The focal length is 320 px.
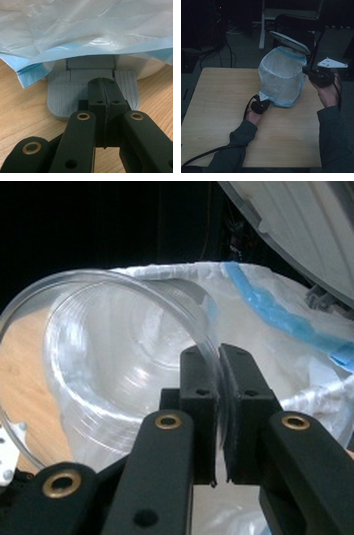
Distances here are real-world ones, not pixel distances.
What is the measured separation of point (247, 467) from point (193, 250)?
58.32 inches

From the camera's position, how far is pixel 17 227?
1.242 m

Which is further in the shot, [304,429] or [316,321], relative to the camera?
[316,321]

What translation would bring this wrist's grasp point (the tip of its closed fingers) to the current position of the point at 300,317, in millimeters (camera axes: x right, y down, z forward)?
(76, -35, 110)

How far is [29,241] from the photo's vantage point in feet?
4.288

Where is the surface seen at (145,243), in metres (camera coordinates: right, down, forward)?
(-0.146, -0.531, 1.487)

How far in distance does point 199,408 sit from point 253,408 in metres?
0.013

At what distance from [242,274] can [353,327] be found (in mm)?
100

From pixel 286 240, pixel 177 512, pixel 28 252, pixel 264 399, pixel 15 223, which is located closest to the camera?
pixel 177 512

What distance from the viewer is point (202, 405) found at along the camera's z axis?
79mm

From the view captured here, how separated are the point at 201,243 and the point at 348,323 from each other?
131.9 cm

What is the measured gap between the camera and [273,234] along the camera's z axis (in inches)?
10.88

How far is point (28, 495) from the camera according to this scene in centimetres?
5.4

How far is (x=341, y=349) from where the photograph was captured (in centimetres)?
19.6

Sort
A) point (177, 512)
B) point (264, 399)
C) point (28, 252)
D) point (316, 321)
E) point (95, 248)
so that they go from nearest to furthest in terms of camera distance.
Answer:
point (177, 512), point (264, 399), point (316, 321), point (28, 252), point (95, 248)

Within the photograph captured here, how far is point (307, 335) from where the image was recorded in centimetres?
21.4

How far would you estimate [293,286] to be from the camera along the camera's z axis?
26.9 cm

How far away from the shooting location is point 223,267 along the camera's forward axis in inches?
11.80

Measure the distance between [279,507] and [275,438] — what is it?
0.016m

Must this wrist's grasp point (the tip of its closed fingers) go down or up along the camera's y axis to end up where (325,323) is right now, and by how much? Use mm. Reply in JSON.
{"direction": "up", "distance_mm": 31}

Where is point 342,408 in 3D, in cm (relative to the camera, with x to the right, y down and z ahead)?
(9.4, 2.9, 18.0)

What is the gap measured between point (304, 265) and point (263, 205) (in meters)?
0.057

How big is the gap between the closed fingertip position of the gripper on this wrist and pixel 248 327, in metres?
0.211

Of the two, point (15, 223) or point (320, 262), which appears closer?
point (320, 262)

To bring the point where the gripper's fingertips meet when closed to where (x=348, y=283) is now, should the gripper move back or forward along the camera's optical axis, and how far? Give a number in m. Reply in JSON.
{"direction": "forward", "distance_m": 0.093}

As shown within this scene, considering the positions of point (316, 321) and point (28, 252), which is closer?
point (316, 321)

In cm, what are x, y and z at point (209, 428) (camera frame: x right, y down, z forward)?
(0.8, 1.7, 8.0)
